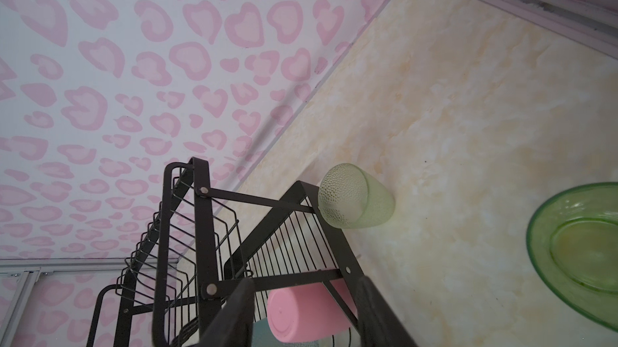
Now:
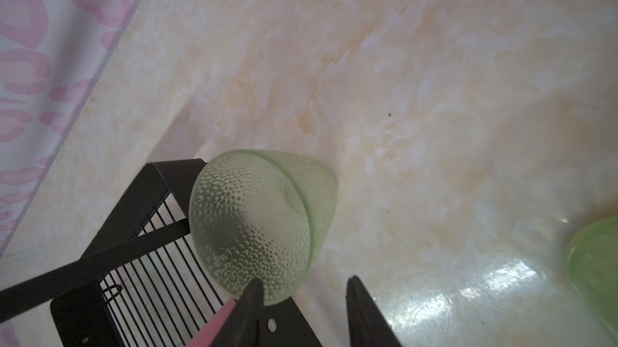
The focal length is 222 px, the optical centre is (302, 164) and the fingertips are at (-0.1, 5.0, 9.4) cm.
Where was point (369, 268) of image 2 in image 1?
[415, 257]
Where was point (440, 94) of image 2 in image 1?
[453, 149]
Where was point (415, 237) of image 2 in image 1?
[444, 235]
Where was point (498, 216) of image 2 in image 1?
[496, 219]
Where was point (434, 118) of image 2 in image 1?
[451, 162]
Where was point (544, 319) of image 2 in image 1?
[542, 296]
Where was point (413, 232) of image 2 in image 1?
[443, 231]
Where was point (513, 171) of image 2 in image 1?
[502, 191]
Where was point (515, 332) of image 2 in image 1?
[522, 307]
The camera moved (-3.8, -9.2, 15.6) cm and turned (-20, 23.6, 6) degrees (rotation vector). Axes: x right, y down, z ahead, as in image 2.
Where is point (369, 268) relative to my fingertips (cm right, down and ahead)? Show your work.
Same point in image 1: (415, 257)
Lens distortion: small
Without the rotation = (415, 257) rotated by (20, -23.6, -6) degrees = (314, 163)
Disparity in y = 163 - 268 = -105 px
Pixels from centre = 163 - 164 = -1 px
Depth = (focal length * move down - pixels from centre * move ahead) / disparity = (222 * (-9.2) - (-1) * 15.6) / (-105) = (-2042.4 - (-15.6)) / (-105) = -2026.8 / (-105) = 19.3 cm
Right of the camera ~ 5.8 cm
Down from the camera ~ 8.5 cm
Offset = (right, down, depth) - fingertips = (5.8, 8.5, 19.3) - (-0.1, 5.0, 9.4) = (5.9, 3.5, 9.9) cm
Between the fingers? no
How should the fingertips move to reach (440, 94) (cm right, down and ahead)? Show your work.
Same point in image 1: (453, 149)
Lens distortion: small
Without the rotation = (453, 149) rotated by (20, -23.6, -6) degrees = (345, 64)
Disparity in x = 345 - 440 = -95 px
Pixels from centre = 345 - 302 = 43 px
Depth = (focal length * move right - pixels from centre * move ahead) / disparity = (222 * (-3.8) - 43 * 15.6) / (-95) = (-843.6 - 670.8) / (-95) = -1514.4 / (-95) = 15.9 cm
Right of the camera ~ 9.8 cm
Down from the camera ~ -4.7 cm
Offset = (right, down, depth) - fingertips = (9.8, -4.7, 15.9) - (-0.1, 5.0, 9.4) = (9.9, -9.7, 6.5) cm
Between the fingers? no
